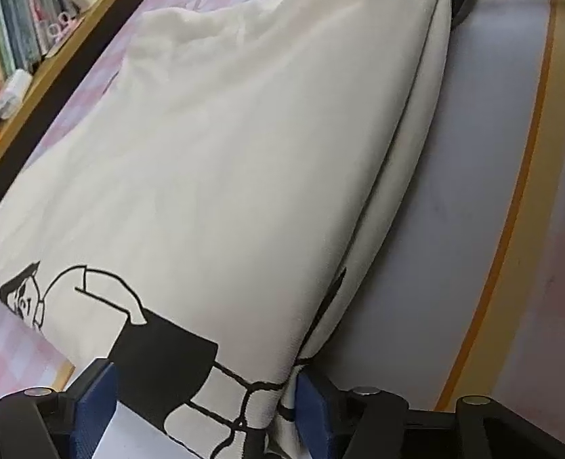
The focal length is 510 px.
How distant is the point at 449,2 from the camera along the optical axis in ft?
0.638

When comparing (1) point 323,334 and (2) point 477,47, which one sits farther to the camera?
(2) point 477,47

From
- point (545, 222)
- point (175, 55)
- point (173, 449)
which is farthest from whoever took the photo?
point (175, 55)

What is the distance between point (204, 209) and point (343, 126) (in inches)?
2.75

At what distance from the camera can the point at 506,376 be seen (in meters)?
0.128

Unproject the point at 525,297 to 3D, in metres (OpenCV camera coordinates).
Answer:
(0.072, 0.019, 0.136)

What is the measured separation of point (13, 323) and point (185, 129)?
0.195 m

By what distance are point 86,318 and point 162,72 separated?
0.599 ft

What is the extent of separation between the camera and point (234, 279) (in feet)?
0.598

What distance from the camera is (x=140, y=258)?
0.742 ft

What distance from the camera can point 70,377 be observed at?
247 mm

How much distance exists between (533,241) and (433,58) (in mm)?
85

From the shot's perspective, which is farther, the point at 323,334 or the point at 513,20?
the point at 513,20

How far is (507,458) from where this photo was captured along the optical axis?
0.263 feet

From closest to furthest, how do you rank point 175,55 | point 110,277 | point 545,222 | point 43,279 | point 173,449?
point 545,222, point 173,449, point 110,277, point 43,279, point 175,55

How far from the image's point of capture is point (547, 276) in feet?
0.443

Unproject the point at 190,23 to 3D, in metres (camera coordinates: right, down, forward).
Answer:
(-0.059, -0.140, 0.321)

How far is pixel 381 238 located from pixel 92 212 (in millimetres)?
178

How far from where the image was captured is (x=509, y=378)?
12.7 cm

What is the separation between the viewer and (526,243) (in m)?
0.144

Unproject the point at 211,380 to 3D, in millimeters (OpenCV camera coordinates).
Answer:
(-24, 51, 167)

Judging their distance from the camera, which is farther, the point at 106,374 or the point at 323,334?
the point at 323,334

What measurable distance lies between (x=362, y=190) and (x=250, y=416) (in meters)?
0.082
